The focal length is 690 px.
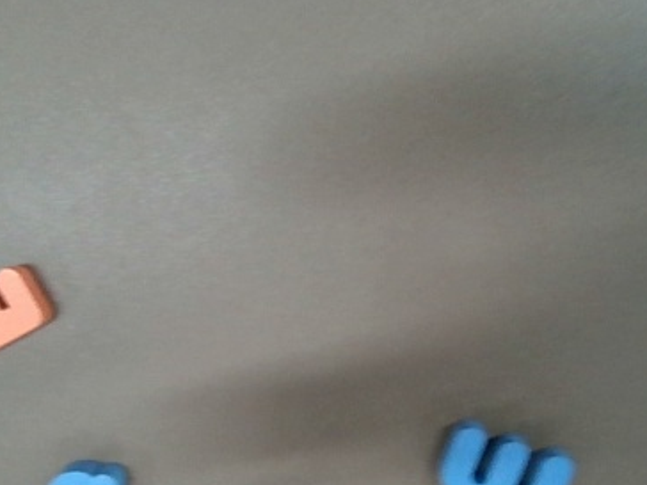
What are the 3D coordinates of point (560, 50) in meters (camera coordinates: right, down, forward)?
(0.066, -0.053, 0.198)

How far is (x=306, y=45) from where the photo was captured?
0.660 ft

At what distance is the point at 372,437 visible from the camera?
214mm

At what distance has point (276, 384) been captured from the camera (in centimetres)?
21.4

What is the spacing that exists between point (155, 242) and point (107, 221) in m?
0.016

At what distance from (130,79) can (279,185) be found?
53 mm

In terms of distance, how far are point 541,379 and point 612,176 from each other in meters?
0.063

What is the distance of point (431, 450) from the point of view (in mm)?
214

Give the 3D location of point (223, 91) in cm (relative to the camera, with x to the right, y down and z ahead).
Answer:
(-2.9, -4.3, 20.4)

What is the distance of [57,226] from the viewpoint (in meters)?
0.211

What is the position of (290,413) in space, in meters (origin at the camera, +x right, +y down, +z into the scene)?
(-0.011, 0.054, 0.215)

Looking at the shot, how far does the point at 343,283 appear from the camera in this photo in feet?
0.686

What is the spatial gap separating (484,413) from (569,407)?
0.026 metres

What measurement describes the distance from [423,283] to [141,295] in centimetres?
8.7

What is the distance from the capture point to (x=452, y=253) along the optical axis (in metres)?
0.206

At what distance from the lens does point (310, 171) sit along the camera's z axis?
0.674 ft

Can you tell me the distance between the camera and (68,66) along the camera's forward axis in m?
0.205

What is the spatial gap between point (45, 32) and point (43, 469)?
0.138 meters
